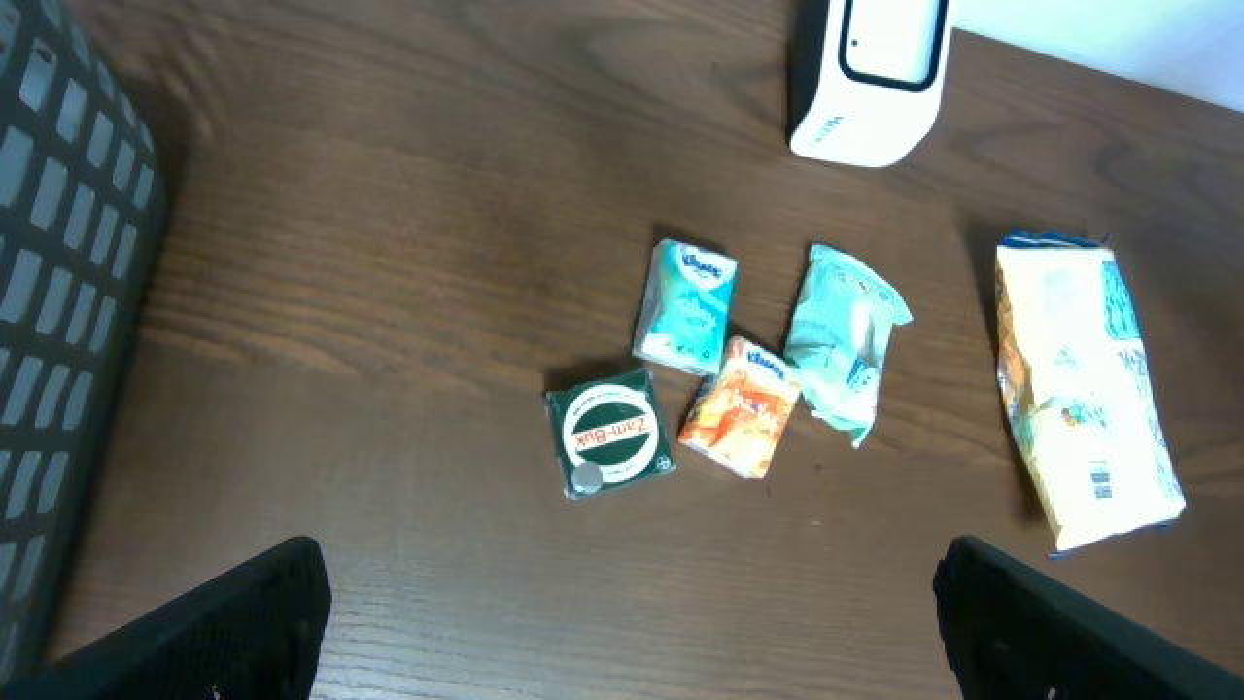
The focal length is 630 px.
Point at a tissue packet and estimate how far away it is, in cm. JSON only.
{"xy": [848, 310], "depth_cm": 40.0}
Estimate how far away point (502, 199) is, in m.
0.400
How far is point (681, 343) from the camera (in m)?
0.374
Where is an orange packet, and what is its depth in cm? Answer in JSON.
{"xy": [745, 401], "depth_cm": 37.6}
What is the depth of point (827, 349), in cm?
38.8
